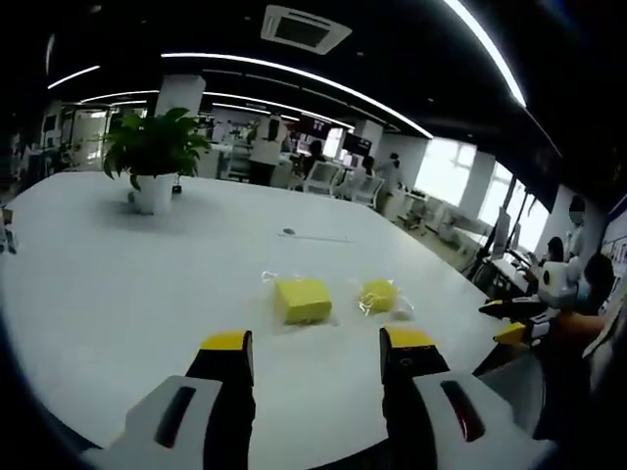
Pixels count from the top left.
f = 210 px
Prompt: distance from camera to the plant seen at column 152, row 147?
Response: ~391 mm.

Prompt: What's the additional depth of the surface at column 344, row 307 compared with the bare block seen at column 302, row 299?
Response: ~69 mm.

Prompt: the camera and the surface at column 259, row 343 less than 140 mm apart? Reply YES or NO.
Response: NO.

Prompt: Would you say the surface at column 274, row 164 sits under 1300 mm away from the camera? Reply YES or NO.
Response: NO.

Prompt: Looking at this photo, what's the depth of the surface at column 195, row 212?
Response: ~601 mm.

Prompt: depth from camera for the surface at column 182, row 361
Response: ~194 mm.

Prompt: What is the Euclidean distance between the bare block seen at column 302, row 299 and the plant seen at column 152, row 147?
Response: ~547 mm.

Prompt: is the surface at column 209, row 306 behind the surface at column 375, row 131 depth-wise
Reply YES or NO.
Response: NO.

